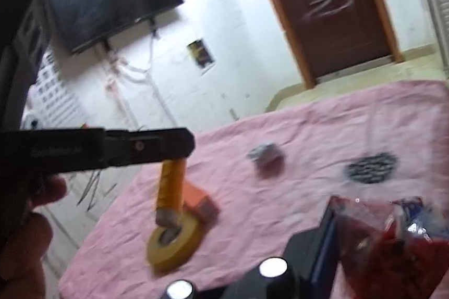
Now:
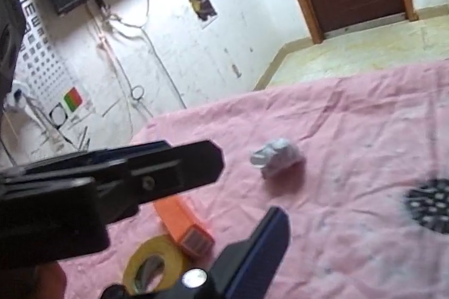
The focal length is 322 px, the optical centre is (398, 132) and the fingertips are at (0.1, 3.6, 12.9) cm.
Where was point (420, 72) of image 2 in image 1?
[367, 93]
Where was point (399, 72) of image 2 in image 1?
[353, 95]
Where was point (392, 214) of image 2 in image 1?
[336, 176]
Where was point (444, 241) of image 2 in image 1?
[365, 188]
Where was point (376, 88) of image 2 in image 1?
[336, 107]
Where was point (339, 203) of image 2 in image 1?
[305, 176]
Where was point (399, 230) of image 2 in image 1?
[338, 184]
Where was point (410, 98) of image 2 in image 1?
[359, 111]
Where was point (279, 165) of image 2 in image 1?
[267, 158]
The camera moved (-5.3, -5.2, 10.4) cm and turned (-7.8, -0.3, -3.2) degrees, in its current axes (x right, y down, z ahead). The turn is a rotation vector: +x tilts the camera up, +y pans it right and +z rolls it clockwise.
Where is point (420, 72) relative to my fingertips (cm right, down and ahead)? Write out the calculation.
Match in image 1: (367, 93)
Lens distortion: small
Without the rotation = (367, 93) rotated by (7.8, 0.3, 3.2) degrees = (371, 46)
Disparity in x = 371 - 420 = -49 px
Pixels from centre = 371 - 398 = -27 px
Depth = (focal length × move right - pixels from centre × move ahead) / disparity = (322 × (-5.3) - (-27) × 10.4) / (-49) = (-1706.6 - (-280.8)) / (-49) = -1425.8 / (-49) = 29.1 cm
Right of the camera ≈ 2.0 cm
Down from the camera ≈ -5.6 cm
From the fingertips = (right, down, depth) - fingertips = (2.0, -5.6, 29.1) - (0.1, 3.6, 12.9) = (1.9, -9.2, 16.2) cm
Between the fingers? no
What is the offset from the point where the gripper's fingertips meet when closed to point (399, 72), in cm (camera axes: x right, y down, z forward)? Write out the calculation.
Match in image 1: (353, 95)
Lens distortion: small
Without the rotation = (353, 95) rotated by (7.8, 0.3, 3.2) degrees = (357, 47)
Disparity in x = 357 - 399 = -42 px
Pixels from centre = 357 - 398 = -41 px
Depth = (focal length × move right - pixels from centre × move ahead) / disparity = (322 × (-5.3) - (-41) × 10.4) / (-42) = (-1706.6 - (-426.4)) / (-42) = -1280.2 / (-42) = 30.5 cm
Right of the camera = (x - centre x) × depth / focal length = (399 - 398) × 30.5 / 322 = 0.1 cm
Down from the camera = (y - centre y) × depth / focal length = (72 - 132) × 30.5 / 322 = -5.7 cm
From the fingertips = (right, down, depth) - fingertips = (0.1, -5.7, 30.5) - (0.1, 3.6, 12.9) = (0.0, -9.3, 17.6) cm
Between the fingers? no
